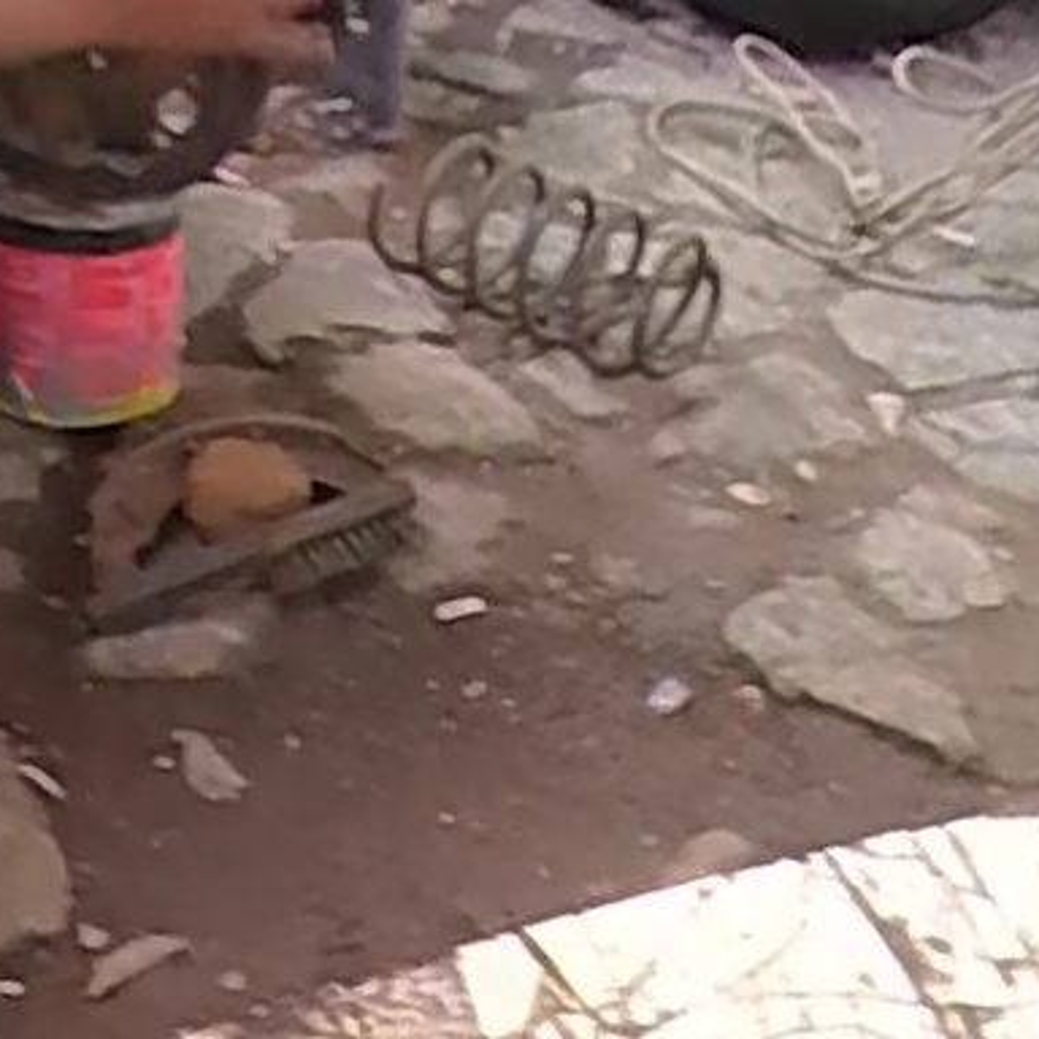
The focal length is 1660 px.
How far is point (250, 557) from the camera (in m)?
1.093
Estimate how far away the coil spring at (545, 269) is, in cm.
143.3
